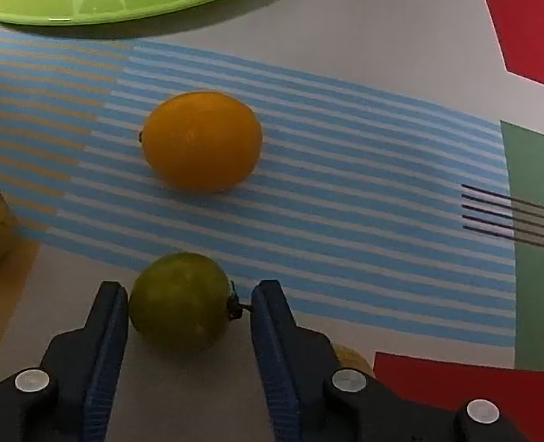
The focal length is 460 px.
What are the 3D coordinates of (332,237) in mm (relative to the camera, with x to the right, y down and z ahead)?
(20, 6, 153)

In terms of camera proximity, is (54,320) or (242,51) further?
(242,51)

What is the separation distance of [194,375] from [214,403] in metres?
0.010

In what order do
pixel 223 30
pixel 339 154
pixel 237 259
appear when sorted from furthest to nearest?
1. pixel 223 30
2. pixel 339 154
3. pixel 237 259

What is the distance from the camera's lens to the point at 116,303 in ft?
0.345

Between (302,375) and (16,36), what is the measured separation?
0.186m

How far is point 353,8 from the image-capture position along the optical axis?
0.685ft

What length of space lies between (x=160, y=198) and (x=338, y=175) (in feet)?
0.207

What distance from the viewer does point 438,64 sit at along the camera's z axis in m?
0.200

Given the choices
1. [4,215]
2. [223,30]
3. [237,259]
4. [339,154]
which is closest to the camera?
[4,215]

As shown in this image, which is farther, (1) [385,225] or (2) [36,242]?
(1) [385,225]

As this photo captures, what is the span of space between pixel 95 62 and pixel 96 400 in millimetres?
143

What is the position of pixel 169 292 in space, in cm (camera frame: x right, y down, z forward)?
(-2.5, 1.8, 11.2)

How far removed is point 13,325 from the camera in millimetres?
122

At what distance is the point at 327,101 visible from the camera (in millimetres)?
179

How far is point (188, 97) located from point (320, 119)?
0.191ft

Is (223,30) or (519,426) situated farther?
(223,30)

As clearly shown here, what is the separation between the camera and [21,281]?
12.9cm

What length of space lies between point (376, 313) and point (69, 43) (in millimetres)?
163

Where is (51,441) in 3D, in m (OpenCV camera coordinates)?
(-0.035, 0.039, 0.065)

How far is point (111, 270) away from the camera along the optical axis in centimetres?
13.6

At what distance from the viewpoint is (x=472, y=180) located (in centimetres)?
17.3

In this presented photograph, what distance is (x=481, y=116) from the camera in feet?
0.623
